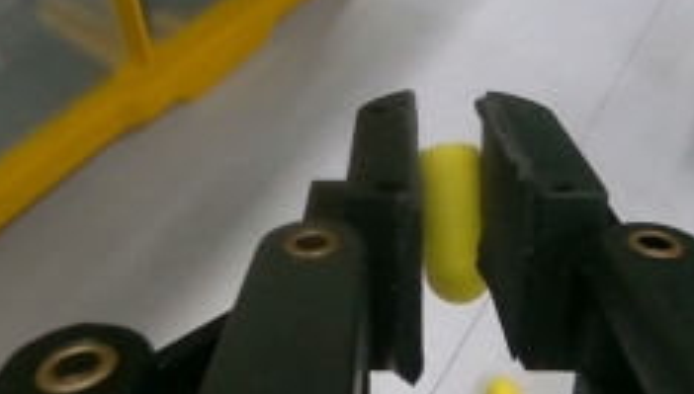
Camera distance of the surface at (410,22)? Use metres. Digits only.
0.33
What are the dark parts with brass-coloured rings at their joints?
Your gripper's fingers
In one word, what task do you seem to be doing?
Grasping
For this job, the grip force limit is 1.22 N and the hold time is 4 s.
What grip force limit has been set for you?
The grip force limit is 1.22 N.
If you measured straight from the surface at (600,374) to the surface at (378,199) with a ruler, what would you get? Use metres. Digits only.
0.04
Between the small yellow foam earplug at (452,217) and the surface at (410,22), what's the distance? Use metres. Digits only.
0.25
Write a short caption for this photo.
Gripper over a pale floor
